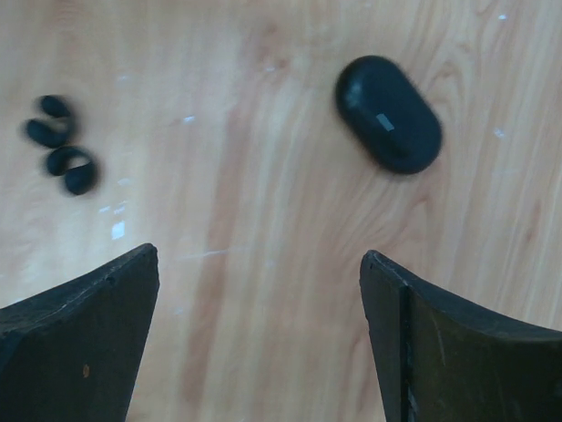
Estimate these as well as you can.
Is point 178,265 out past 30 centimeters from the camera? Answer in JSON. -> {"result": false}
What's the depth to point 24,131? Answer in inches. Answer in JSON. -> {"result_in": 7.5}
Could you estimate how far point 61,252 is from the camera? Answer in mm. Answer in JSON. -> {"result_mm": 206}
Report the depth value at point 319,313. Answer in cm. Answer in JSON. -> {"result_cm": 22.2}
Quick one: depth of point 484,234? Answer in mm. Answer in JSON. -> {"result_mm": 228}
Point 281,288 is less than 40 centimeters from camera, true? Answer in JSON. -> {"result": true}
